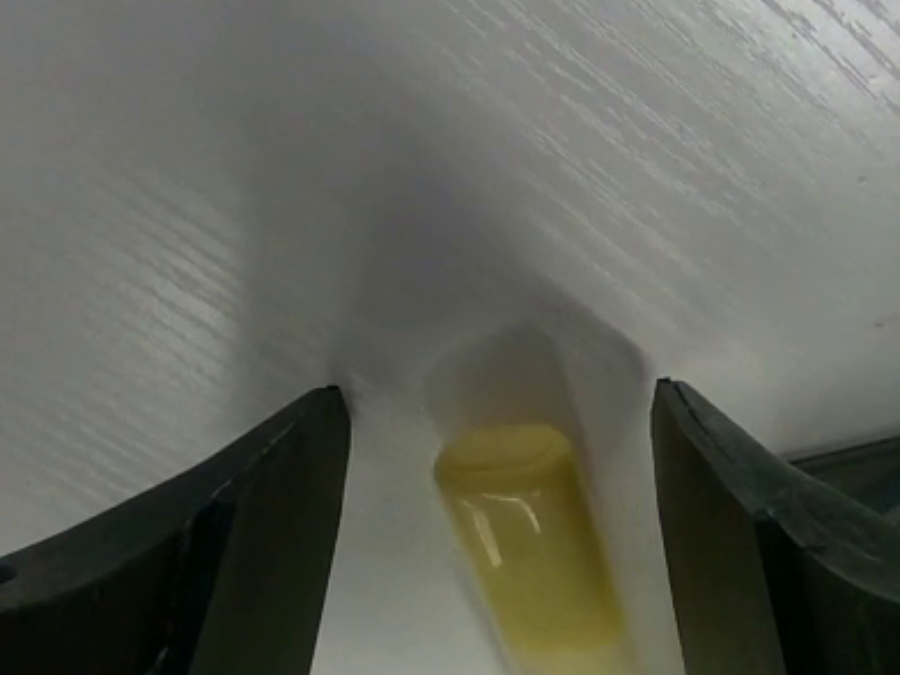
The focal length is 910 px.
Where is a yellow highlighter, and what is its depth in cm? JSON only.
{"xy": [508, 483], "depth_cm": 15.0}
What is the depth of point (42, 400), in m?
0.143
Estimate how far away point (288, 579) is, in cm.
11.2
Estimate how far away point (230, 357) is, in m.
0.144
